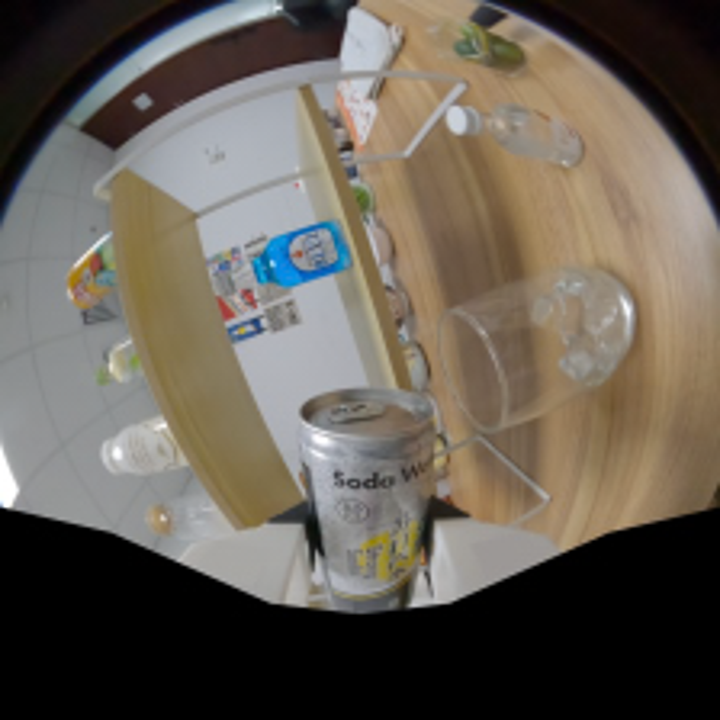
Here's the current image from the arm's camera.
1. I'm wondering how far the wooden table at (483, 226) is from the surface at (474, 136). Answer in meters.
Roughly 0.104 m.
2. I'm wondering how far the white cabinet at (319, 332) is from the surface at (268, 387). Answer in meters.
Roughly 0.564 m.
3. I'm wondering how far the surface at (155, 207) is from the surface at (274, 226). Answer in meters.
Roughly 1.804 m.
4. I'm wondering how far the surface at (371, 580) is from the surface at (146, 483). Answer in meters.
Roughly 2.148 m.
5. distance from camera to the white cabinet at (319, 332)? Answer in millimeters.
Roughly 1986 mm.
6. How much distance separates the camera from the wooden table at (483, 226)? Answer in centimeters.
Roughly 25.5 cm.
